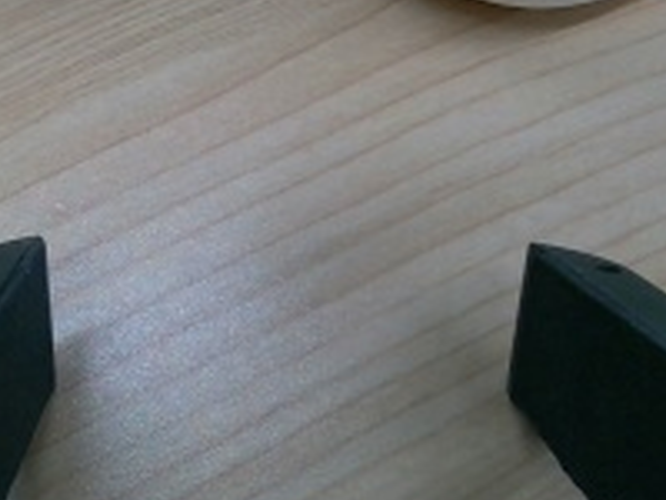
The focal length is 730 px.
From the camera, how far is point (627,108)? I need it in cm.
14.3 cm
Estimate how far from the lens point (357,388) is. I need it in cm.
10.8 cm
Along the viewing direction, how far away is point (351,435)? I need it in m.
0.105 m
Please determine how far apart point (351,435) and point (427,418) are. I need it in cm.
1.2 cm
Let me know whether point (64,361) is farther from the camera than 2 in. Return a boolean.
true
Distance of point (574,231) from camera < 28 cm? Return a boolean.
true
